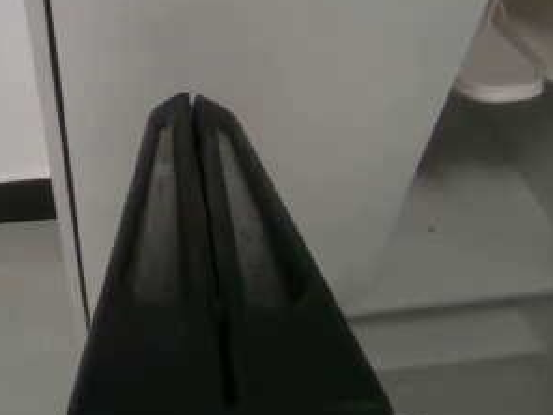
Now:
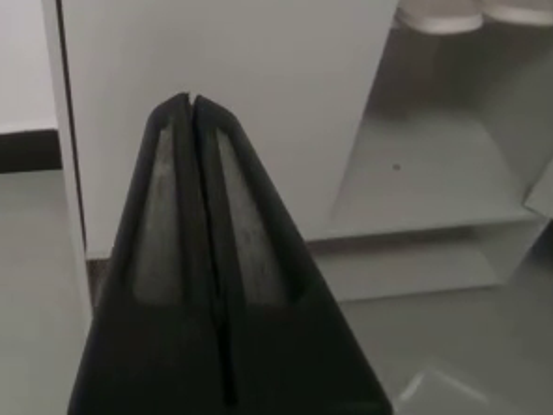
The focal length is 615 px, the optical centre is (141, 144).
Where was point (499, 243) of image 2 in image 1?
[545, 312]
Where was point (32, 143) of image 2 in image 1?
[28, 192]
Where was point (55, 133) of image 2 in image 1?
[50, 180]
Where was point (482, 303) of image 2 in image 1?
[525, 376]
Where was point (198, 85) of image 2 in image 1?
hidden
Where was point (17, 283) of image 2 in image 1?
[13, 353]
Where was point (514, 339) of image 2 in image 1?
out of view
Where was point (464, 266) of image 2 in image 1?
[504, 334]
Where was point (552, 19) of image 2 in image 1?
out of view
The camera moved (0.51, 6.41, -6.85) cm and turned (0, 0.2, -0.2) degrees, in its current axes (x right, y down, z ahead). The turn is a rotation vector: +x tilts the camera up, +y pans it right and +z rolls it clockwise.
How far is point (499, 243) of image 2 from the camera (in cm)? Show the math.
Same point in image 1: (545, 312)
Lens distortion: small
With the camera's turn undone = (545, 312) rotated by (0, -0.2, 0.2) degrees = (541, 313)
Parallax in y = 313 - 243 = 70 px
Pixels from centre = 313 - 144 = 169 px
Depth = (focal length · move down - pixels from centre · move ahead) / parallax = (615 · 6.41 - 169 · (-6.85)) / 70 = (3942.15 - (-1157.65)) / 70 = 5099.8 / 70 = 72.9 cm
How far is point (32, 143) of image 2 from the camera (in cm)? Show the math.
Same point in image 1: (28, 192)
Lens distortion: small
With the camera's turn undone = (28, 192) rotated by (0, -0.2, 0.2) degrees = (26, 192)
Parallax in y = 192 - 143 = 49 px
Pixels from centre = 192 - 144 = 48 px
Depth = (focal length · move down - pixels from centre · move ahead) / parallax = (615 · 6.41 - 48 · (-6.85)) / 49 = (3942.15 - (-328.8)) / 49 = 4270.95 / 49 = 87.2 cm
